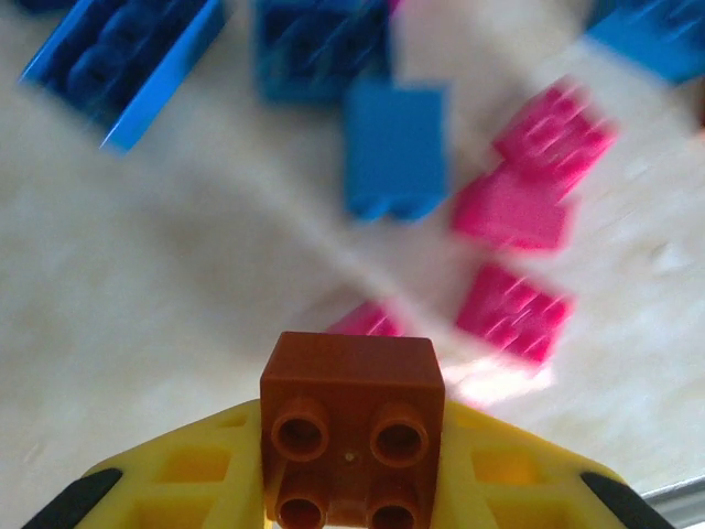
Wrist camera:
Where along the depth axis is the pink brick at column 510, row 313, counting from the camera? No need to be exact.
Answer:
About 0.16 m
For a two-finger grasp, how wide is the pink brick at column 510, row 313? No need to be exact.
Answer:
About 0.04 m
